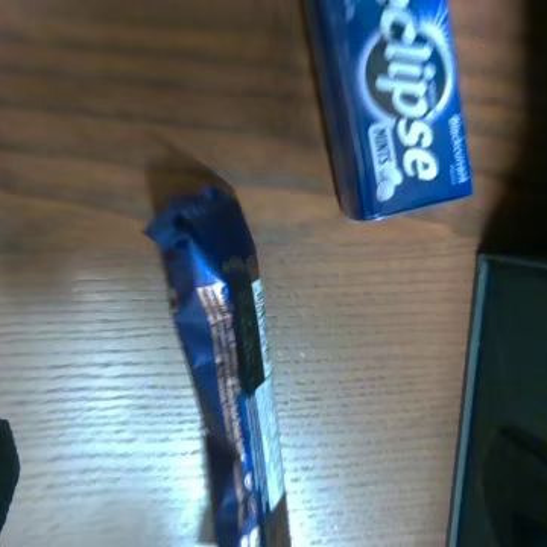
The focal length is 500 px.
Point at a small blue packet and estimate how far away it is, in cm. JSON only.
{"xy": [199, 228], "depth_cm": 14.4}
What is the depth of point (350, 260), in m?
0.177
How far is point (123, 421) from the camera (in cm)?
17.3
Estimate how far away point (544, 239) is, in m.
0.190
